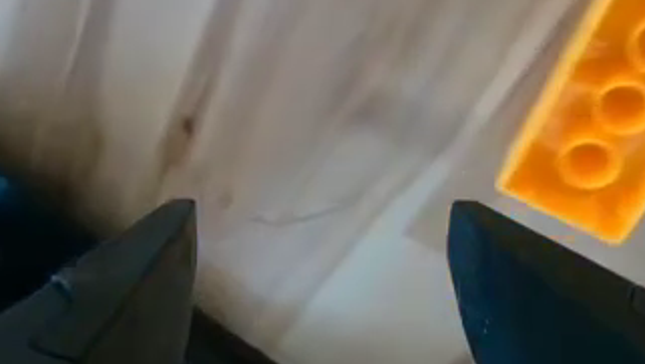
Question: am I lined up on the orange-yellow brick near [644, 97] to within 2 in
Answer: no

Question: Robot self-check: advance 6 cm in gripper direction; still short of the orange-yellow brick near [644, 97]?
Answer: no

